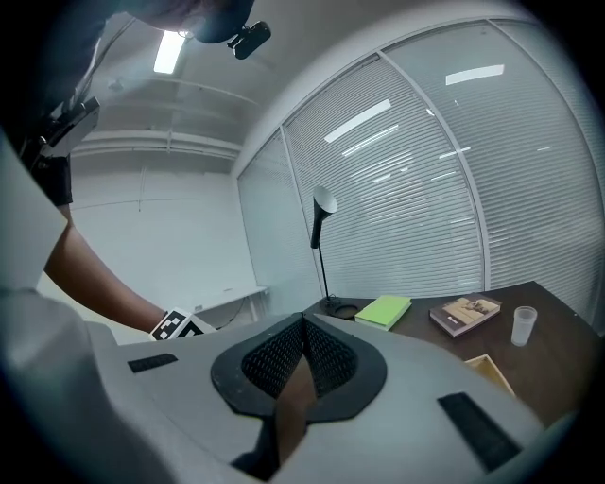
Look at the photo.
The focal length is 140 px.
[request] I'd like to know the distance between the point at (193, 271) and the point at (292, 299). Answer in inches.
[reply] 45.6 in
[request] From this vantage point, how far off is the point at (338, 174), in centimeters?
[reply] 85.7 cm
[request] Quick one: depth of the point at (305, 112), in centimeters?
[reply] 93.0 cm
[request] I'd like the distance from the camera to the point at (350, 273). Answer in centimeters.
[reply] 89.8 cm
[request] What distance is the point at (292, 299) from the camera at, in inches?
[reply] 52.2 in
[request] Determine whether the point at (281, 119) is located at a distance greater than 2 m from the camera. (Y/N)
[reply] N
